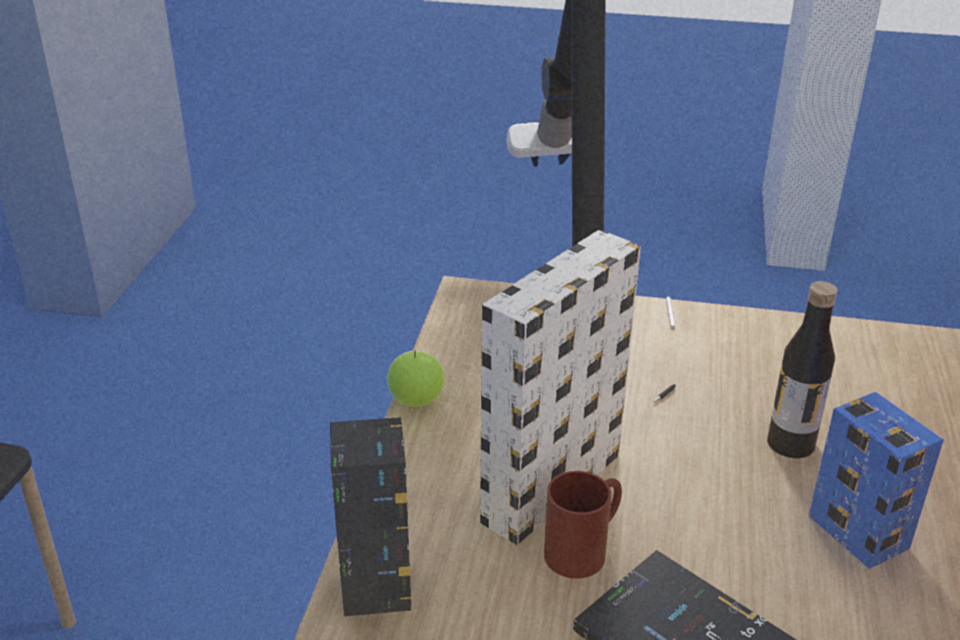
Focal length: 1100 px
depth to the mug at (579,532) (feet) ... 3.8
depth reading for the bottle at (804,378) (feet) ... 4.3
depth of the box at (554,378) (feet) ... 3.8
est. distance point (838,420) to point (889,194) (feet) ... 10.0
point (838,420) depth from viewpoint (feet) ... 3.9
